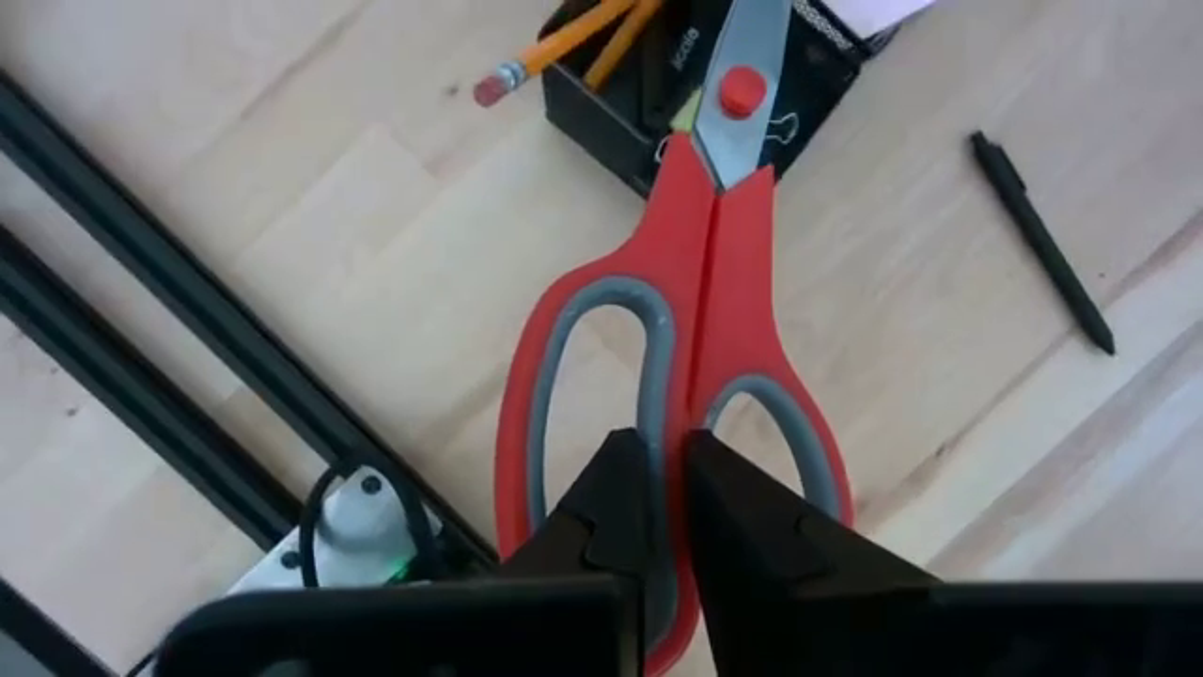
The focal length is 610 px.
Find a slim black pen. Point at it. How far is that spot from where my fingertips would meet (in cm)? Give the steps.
Where the fingertips would meet: pixel (662, 451), depth ≈ 11.0 cm
Slim black pen: pixel (991, 158), depth ≈ 30.5 cm
Ahead = object depth - fingertip depth = 30.5 - 11.0 = 19.5 cm
Right of the fingertips ≈ 18.5 cm
Down from the fingertips ≈ -11.3 cm
Straight-line distance = √(ahead² + right² + down²) = √(19.5² + 18.5² + (-11.3)²) = 29.2 cm
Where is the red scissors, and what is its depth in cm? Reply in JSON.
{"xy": [687, 275], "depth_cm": 11.0}
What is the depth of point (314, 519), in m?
0.289
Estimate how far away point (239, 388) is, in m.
0.305
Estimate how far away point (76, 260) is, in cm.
29.3
